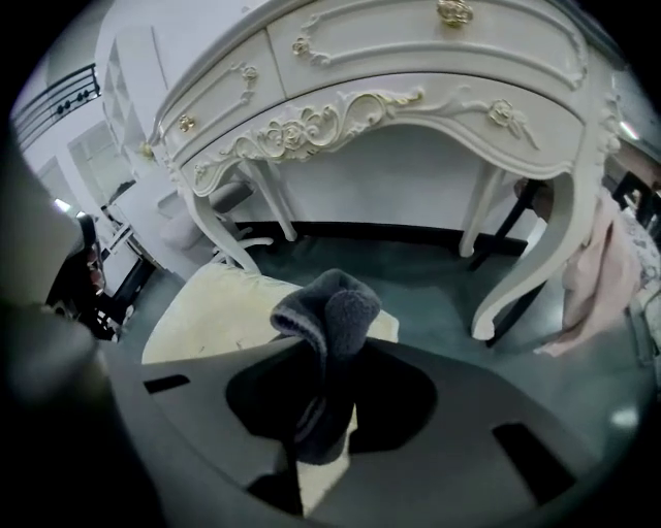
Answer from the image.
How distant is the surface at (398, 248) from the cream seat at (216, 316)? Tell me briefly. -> The straight-line distance between the cream seat at (216, 316) and the surface at (398, 248) is 761 millimetres.
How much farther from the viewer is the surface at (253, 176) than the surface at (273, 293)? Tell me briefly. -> Depth-wise, the surface at (253, 176) exceeds the surface at (273, 293) by 475 millimetres.
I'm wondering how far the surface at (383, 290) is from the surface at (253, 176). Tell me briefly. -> The Euclidean distance from the surface at (253, 176) to the surface at (383, 290) measures 792 millimetres.
